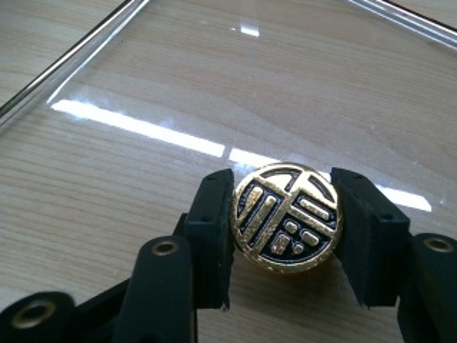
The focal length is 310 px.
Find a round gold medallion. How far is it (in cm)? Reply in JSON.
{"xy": [286, 216], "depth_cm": 8.7}
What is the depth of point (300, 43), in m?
0.152
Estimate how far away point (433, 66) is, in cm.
14.7
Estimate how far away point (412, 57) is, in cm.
14.9
